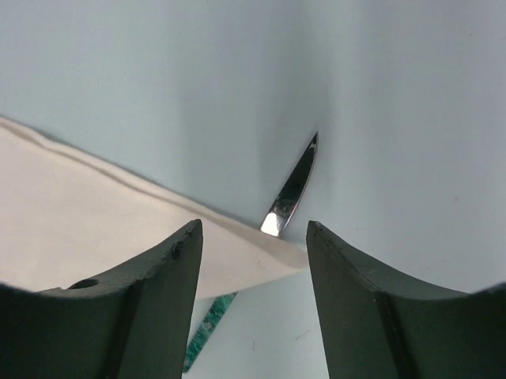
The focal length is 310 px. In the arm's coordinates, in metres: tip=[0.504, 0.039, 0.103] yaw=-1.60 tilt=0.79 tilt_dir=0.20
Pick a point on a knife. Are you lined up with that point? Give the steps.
Knife: at (285, 204)
Where the gripper would land, going straight down: (281, 200)
Offset right in the image ≈ 0.003 m
Offset up in the image ≈ -0.003 m
Image right, in the arm's axes = (cos(yaw), sin(yaw)) = (cos(-1.60), sin(-1.60)) = (-0.029, -1.000)
Image up, in the arm's axes = (-sin(yaw), cos(yaw)) = (1.000, -0.029)
Move = offset right * image right + offset up * image up = 0.003 * (-0.029, -1.000) + (-0.003) * (1.000, -0.029) = (-0.003, -0.003) m
Goal = tip + move = (0.504, 0.039) + (-0.003, -0.003) = (0.501, 0.036) m
Distance to move = sqrt((-0.003)^2 + (-0.003)^2) = 0.004 m
Lined up (within 0.02 m)? 0.004 < 0.02, so yes
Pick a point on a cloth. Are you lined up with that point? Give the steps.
Cloth: at (77, 215)
Where the gripper would land, going straight down: (281, 200)
Offset right in the image ≈ -0.185 m
Offset up in the image ≈ -0.018 m
Image right, in the arm's axes = (cos(yaw), sin(yaw)) = (cos(-1.60), sin(-1.60)) = (-0.029, -1.000)
Image up, in the arm's axes = (-sin(yaw), cos(yaw)) = (1.000, -0.029)
Move = offset right * image right + offset up * image up = -0.185 * (-0.029, -1.000) + (-0.018) * (1.000, -0.029) = (-0.013, 0.186) m
Goal = tip + move = (0.504, 0.039) + (-0.013, 0.186) = (0.491, 0.225) m
Distance to move = sqrt((-0.013)^2 + 0.186^2) = 0.186 m
Lined up (within 0.02 m)? 0.186 >= 0.02, so no
